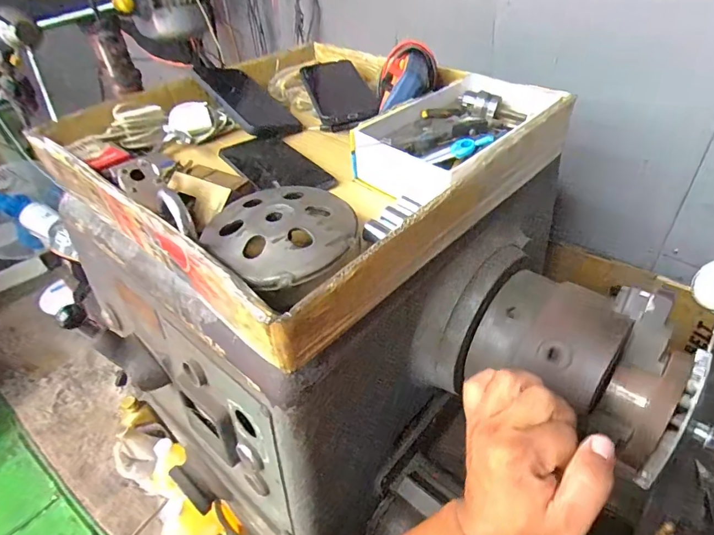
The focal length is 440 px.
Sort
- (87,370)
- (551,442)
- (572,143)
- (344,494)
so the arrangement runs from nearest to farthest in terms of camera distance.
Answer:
(551,442)
(344,494)
(572,143)
(87,370)

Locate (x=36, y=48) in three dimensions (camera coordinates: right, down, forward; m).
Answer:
(-0.581, -0.401, 0.867)

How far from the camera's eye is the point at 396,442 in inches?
20.30

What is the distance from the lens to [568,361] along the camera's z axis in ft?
1.219

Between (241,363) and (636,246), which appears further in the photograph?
(636,246)

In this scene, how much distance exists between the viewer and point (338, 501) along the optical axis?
46.6 cm

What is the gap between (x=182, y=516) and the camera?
1.099 metres

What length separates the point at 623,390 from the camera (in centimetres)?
38.2

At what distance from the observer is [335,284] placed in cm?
29.8

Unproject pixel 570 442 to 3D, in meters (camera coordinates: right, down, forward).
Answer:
(0.143, 0.117, 0.282)

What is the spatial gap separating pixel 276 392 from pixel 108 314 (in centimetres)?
36.2

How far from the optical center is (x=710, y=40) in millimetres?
568

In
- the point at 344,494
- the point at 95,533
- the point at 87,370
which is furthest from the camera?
the point at 87,370

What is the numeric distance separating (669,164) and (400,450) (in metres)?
0.619

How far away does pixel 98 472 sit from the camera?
1519 millimetres

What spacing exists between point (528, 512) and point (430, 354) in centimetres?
18.8

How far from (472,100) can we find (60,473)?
1747 millimetres

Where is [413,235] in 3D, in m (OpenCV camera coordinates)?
(0.045, -0.025, 0.342)

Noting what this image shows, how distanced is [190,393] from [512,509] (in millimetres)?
317

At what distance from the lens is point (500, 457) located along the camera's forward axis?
284 mm

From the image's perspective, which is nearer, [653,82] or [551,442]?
[551,442]

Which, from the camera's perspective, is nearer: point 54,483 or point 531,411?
point 531,411

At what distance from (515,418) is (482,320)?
0.142 m
